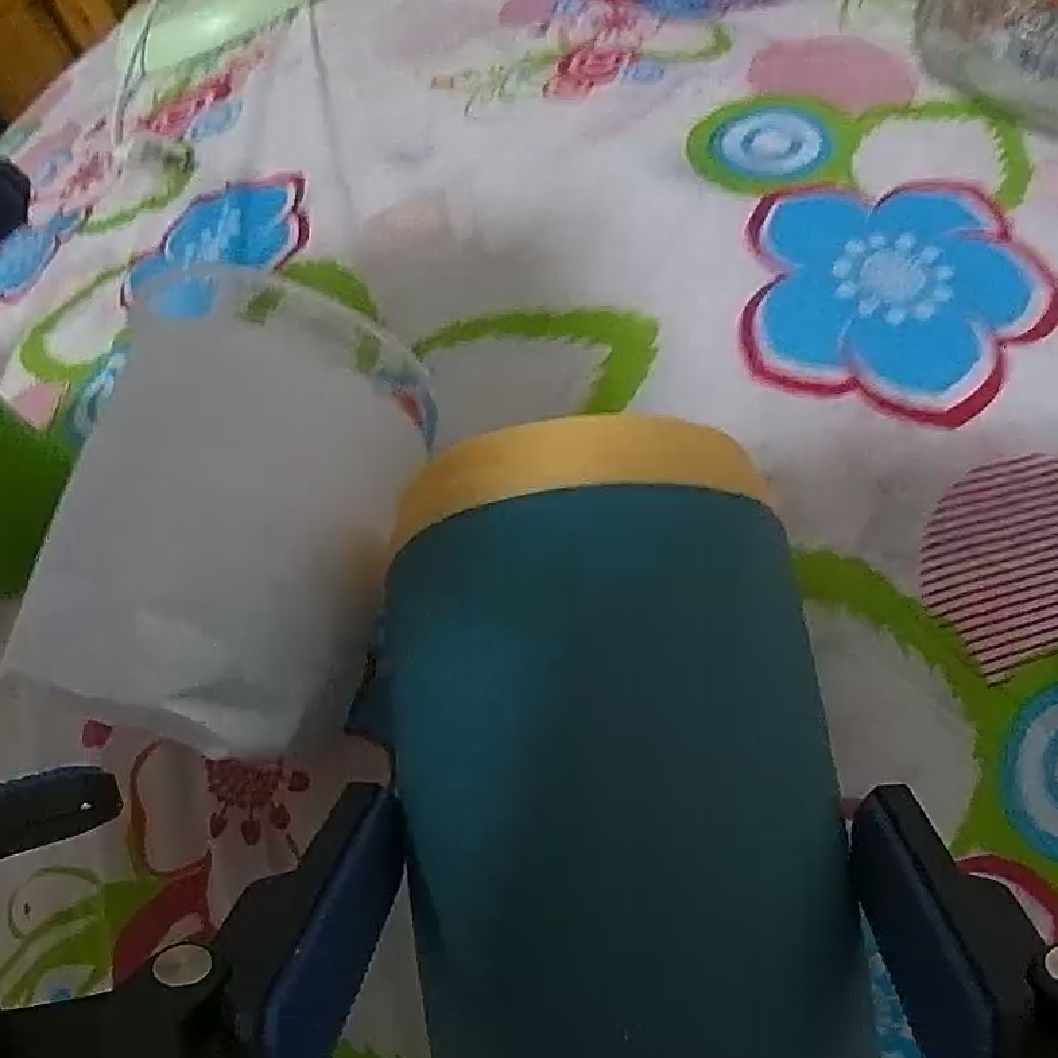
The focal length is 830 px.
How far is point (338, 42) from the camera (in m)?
0.30
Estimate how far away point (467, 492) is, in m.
0.12
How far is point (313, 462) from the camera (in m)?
0.13
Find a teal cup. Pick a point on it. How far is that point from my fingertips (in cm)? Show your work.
Where the fingertips would meet: pixel (632, 815), depth ≈ 12.9 cm
Teal cup: pixel (628, 880), depth ≈ 9.2 cm
Ahead = object depth - fingertip depth = 9.2 - 12.9 = -3.7 cm
Right of the fingertips ≈ -0.1 cm
Down from the fingertips ≈ -0.2 cm
Straight-line distance = √(ahead² + right² + down²) = √((-3.7)² + (-0.1)² + (-0.2)²) = 3.7 cm
